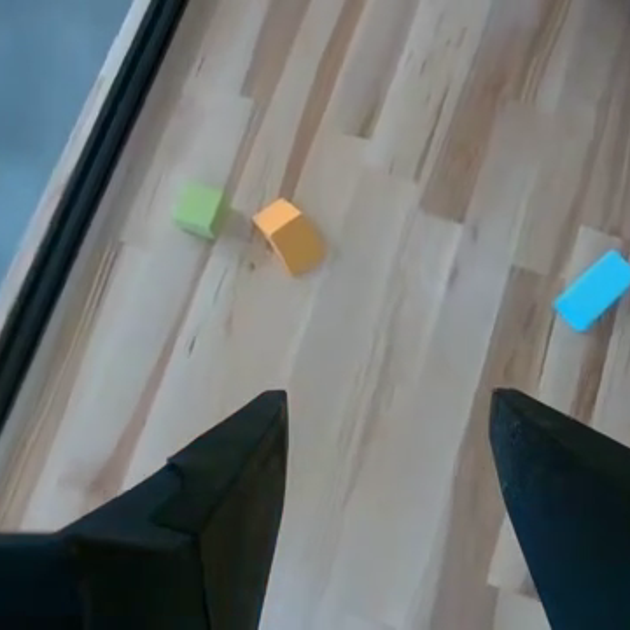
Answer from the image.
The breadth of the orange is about 4 centimetres.
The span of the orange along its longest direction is 6 centimetres.
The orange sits 41 centimetres from the camera.
